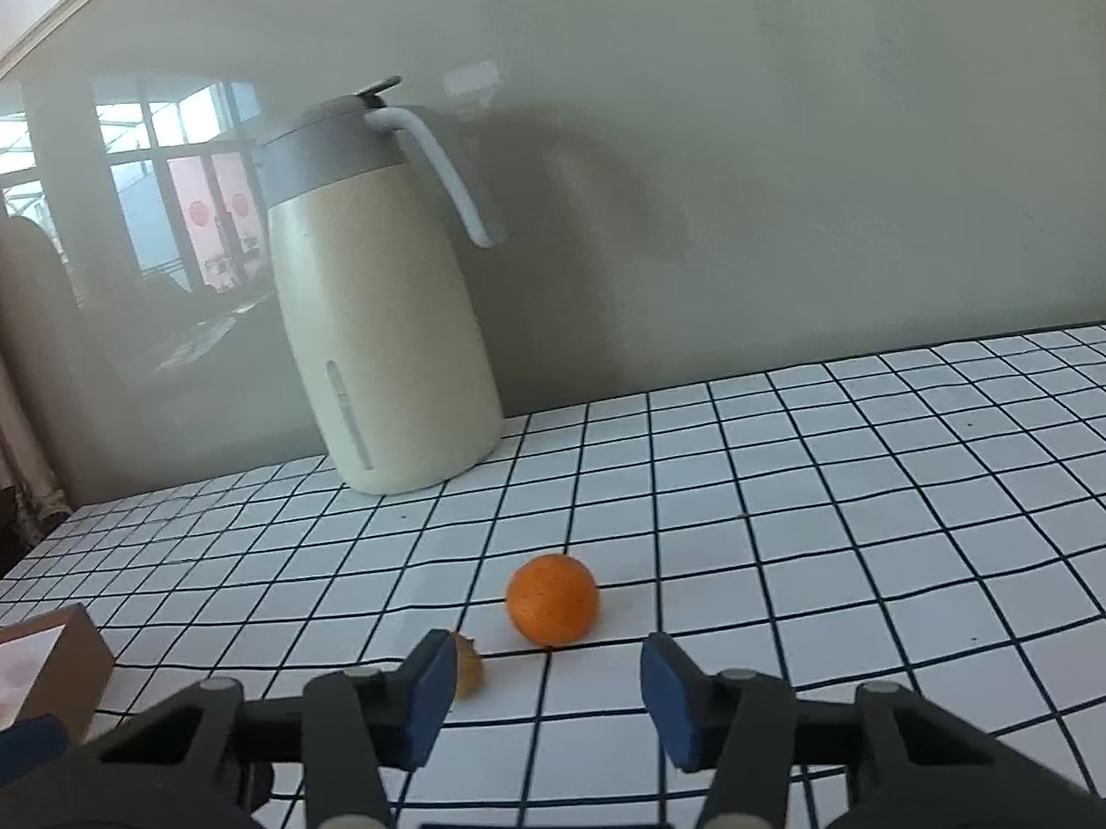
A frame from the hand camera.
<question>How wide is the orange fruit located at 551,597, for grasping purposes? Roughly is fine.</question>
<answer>Looks like 4 centimetres.</answer>
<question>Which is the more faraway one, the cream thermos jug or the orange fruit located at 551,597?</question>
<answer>The cream thermos jug.</answer>
